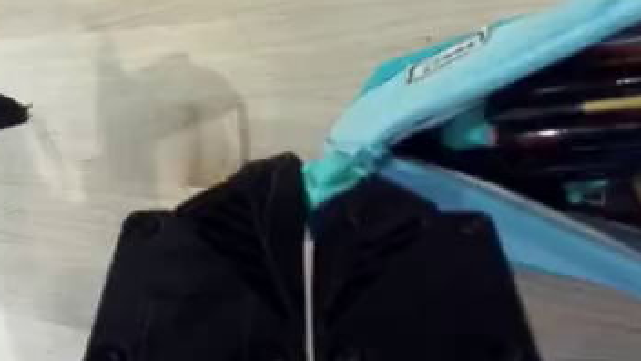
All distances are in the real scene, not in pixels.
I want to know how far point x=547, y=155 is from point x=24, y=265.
About 13.4 inches

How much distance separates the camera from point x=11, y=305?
About 17.3 inches

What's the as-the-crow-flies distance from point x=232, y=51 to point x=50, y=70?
About 5.6 inches

